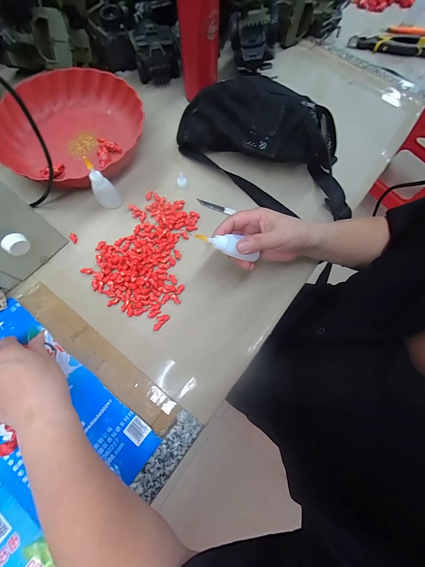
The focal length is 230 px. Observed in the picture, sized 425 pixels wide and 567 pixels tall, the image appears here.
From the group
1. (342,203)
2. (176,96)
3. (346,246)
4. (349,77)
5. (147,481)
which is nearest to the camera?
(147,481)

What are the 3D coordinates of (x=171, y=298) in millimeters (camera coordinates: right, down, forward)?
(-60, 21, 343)

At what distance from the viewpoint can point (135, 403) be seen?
0.991ft

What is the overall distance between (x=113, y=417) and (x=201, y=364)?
0.412 feet

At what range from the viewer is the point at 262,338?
33.7cm

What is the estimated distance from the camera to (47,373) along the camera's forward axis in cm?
25.3

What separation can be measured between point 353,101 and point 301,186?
298mm

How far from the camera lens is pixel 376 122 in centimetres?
53.1

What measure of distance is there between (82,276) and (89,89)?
1.213 ft

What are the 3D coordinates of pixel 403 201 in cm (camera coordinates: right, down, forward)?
(94.3, -40.3, 115.5)

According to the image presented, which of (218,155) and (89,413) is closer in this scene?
(89,413)

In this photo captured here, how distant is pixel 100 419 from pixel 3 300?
0.699 ft

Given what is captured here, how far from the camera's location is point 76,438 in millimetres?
224

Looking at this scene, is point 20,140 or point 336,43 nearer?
point 20,140

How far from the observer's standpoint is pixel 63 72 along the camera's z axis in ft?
1.39

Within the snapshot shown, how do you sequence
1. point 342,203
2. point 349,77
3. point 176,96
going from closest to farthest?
1. point 342,203
2. point 176,96
3. point 349,77

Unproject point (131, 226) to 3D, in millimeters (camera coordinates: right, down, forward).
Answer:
(-133, -94, 387)

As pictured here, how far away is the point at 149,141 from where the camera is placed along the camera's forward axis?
42.9 centimetres

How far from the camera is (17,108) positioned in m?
0.42

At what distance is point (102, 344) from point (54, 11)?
1.805 feet

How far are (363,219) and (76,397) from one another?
1.568ft

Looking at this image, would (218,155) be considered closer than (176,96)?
Yes

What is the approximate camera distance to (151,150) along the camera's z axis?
428 millimetres
